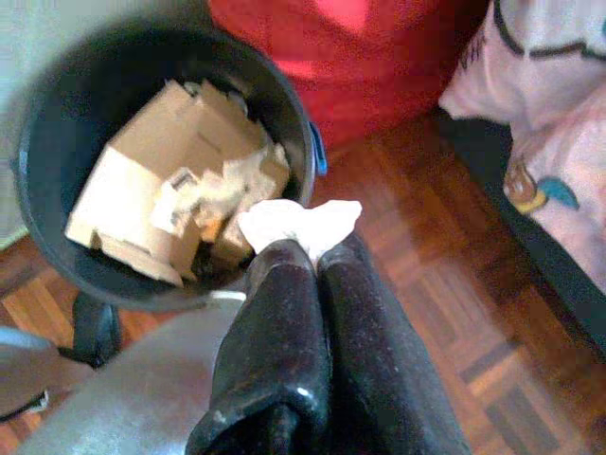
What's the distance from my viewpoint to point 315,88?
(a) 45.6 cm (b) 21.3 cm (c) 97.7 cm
a

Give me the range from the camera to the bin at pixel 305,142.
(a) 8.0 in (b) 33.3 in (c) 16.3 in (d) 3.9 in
c

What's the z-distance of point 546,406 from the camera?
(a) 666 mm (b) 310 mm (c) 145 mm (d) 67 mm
a

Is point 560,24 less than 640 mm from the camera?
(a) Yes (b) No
a

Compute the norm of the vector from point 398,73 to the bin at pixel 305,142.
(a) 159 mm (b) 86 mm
a

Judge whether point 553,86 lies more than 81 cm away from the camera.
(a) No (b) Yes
a

